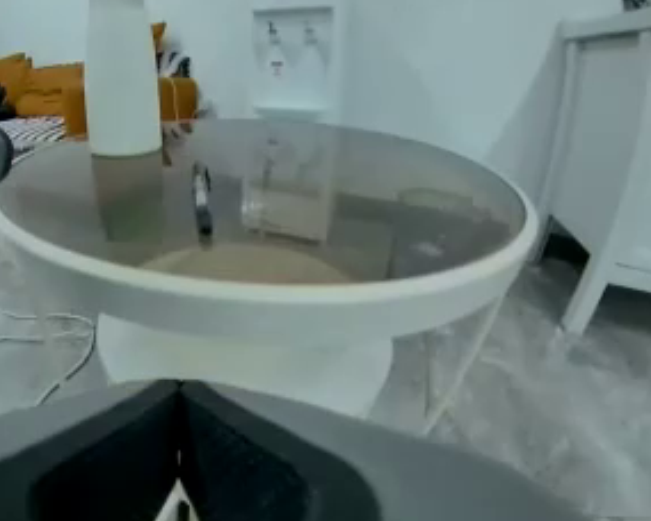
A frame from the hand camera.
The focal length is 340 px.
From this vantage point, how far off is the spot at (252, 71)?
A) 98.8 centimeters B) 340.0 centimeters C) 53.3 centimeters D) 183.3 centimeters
A)
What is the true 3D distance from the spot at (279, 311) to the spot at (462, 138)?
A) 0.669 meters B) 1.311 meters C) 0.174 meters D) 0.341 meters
B)
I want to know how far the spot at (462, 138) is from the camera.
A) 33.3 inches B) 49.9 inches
B)
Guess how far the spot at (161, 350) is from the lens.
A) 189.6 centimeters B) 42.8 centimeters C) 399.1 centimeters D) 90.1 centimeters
B)
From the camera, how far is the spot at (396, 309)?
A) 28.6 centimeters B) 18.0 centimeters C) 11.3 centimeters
B)
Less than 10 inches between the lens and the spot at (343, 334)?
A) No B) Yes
B)
